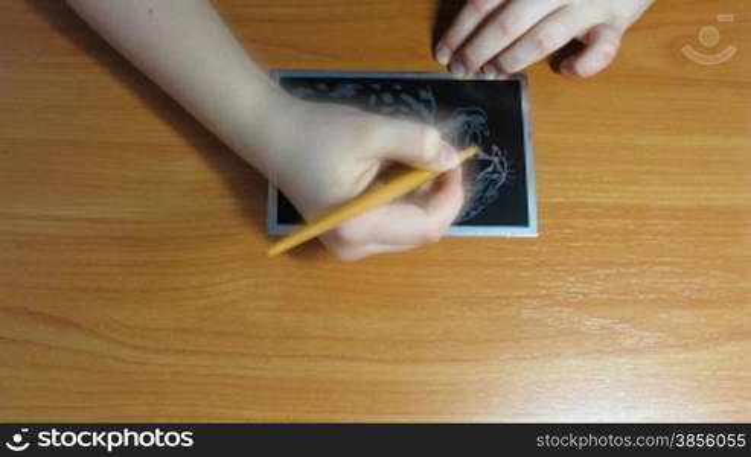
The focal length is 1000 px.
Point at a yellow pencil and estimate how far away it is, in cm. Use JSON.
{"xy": [363, 204], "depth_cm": 57.3}
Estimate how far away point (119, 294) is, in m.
0.623
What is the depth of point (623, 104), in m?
0.688
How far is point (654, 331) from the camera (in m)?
0.627
